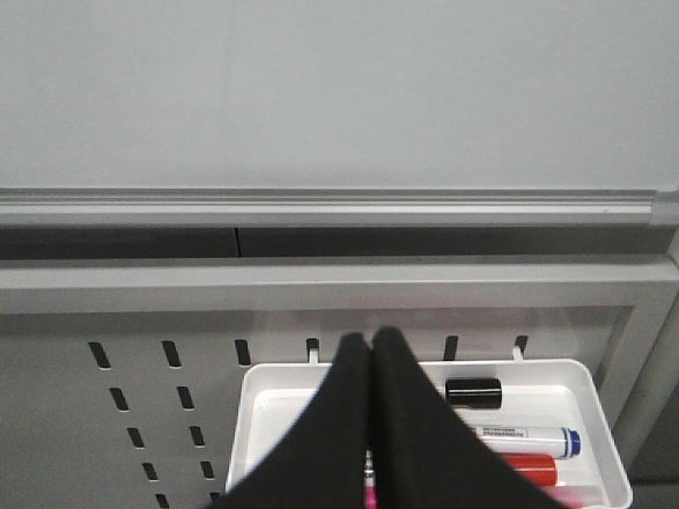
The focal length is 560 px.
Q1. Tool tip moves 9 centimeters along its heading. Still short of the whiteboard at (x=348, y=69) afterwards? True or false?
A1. True.

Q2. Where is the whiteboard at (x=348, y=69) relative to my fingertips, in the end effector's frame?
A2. Left: 0.9 centimeters / up: 4.7 centimeters / forward: 13.9 centimeters.

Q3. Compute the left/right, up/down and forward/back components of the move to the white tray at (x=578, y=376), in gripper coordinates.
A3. Right: 12.0 centimeters / down: 13.0 centimeters / forward: 17.6 centimeters.

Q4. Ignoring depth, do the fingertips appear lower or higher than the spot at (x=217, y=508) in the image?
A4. Higher.

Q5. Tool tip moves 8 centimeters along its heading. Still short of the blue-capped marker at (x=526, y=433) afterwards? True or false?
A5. True.

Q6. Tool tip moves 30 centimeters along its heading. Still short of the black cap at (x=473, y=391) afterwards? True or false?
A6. False.

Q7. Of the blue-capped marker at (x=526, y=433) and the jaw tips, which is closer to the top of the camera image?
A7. The jaw tips.

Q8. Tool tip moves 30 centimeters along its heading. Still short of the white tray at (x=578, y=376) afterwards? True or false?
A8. False.

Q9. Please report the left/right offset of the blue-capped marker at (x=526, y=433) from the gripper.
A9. Right: 8.3 centimeters.

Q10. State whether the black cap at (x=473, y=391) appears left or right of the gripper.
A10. Right.

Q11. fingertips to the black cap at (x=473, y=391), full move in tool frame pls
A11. Right: 5.9 centimeters / down: 13.8 centimeters / forward: 17.3 centimeters.

